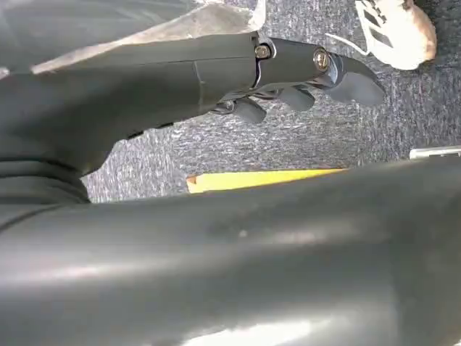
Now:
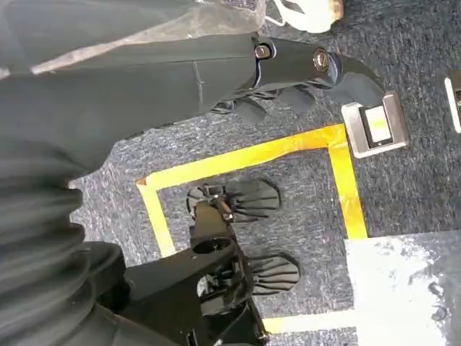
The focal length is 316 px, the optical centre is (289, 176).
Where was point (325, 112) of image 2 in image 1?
[391, 151]
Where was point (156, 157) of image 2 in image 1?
[210, 159]
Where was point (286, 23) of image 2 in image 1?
[370, 53]
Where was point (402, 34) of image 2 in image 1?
out of view
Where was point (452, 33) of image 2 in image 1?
out of view
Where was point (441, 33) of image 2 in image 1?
out of view
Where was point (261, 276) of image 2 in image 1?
hidden
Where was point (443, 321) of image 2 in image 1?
out of view
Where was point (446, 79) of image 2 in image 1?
out of view
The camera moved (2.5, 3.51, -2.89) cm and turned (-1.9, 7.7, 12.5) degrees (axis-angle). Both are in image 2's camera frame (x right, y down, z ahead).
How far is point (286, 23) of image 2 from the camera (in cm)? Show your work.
Match in image 1: (370, 53)
Lens distortion: small
Corrected for the turn = (370, 53) rotated by (1.9, -7.7, -12.5) degrees = (298, 33)
Parallax in x = 298 − 286 = 12 px
Pixels from centre = 298 − 289 = 9 px
Depth = (focal length × move right − pixels from centre × move ahead) / parallax = (316 × 2.5 − 9 × (-2.89)) / 12 = (790 − (-26.01)) / 12 = 816.01 / 12 = 68.0 cm
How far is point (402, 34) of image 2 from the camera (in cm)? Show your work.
Match in image 1: out of view, so can't triangulate
Estimated depth ≈ 63.7 cm
